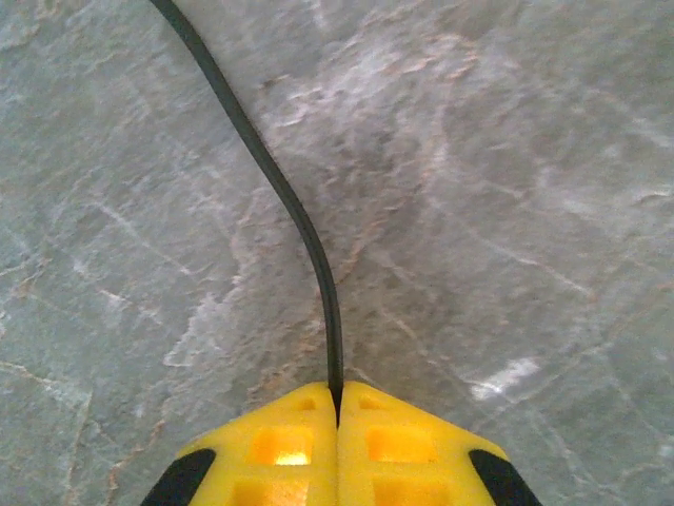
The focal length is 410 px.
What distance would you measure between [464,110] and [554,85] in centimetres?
1.9

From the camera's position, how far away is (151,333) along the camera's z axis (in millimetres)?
95

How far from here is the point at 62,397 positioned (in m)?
0.10

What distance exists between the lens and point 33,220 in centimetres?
9.1

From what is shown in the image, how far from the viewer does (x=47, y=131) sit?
0.290 ft

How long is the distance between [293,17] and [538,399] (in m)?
0.10

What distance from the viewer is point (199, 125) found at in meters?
0.09

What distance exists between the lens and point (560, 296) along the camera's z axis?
0.299ft

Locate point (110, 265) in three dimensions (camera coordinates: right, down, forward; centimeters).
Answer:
(-5.2, 0.4, 9.3)

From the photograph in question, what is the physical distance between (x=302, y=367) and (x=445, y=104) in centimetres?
6.6

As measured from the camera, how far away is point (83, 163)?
0.09m

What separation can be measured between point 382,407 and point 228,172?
0.190 feet

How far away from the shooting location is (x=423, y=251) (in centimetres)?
9.0

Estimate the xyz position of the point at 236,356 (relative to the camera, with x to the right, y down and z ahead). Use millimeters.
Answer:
(-24, 25, 95)

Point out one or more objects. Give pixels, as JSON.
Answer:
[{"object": "black cable", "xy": [284, 195]}]
